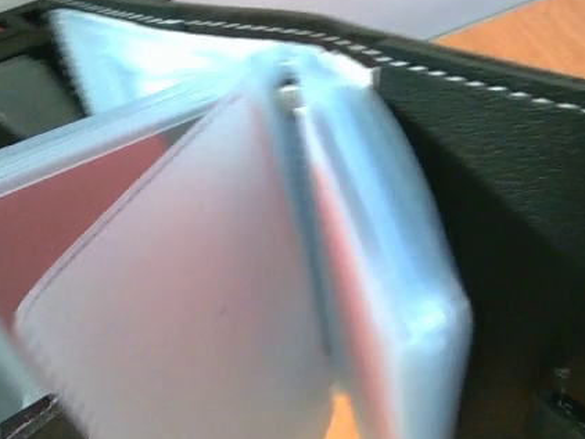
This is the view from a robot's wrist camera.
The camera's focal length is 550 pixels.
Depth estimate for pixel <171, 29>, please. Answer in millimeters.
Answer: Around 101 millimeters
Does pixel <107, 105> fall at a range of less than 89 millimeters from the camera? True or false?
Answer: False
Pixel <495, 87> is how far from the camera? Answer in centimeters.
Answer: Around 7 centimeters
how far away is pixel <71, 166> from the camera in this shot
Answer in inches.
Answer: Around 3 inches
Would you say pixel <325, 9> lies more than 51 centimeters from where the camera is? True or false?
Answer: True
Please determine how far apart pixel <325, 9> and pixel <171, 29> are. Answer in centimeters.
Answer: Around 63 centimeters
